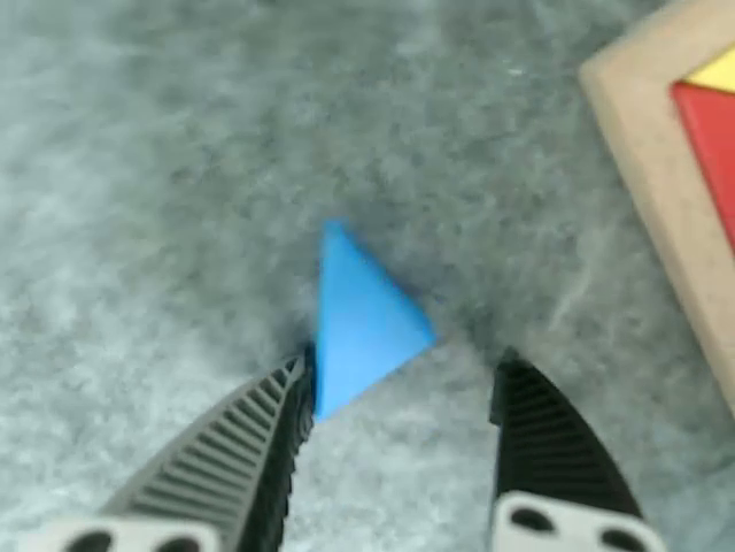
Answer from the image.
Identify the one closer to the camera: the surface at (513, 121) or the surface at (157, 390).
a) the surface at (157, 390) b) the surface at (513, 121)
b)
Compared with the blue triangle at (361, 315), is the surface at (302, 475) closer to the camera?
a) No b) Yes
a)
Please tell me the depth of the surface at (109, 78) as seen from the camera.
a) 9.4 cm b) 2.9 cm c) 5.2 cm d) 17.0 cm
a)
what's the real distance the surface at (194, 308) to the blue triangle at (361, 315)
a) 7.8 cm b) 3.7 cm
b)
